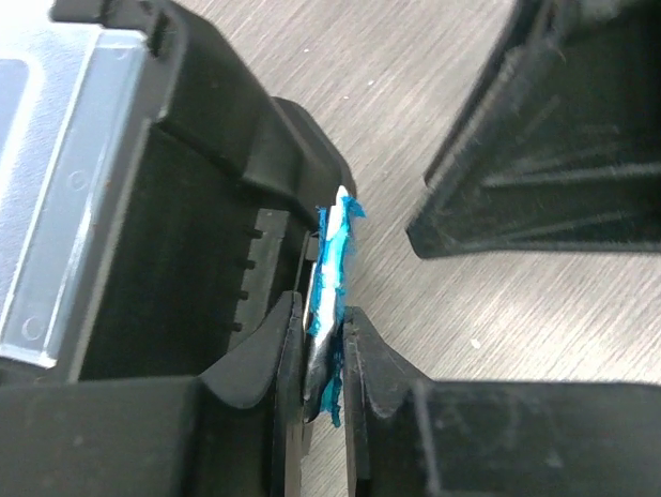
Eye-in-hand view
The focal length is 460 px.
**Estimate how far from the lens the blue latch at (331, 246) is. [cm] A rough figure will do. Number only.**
14

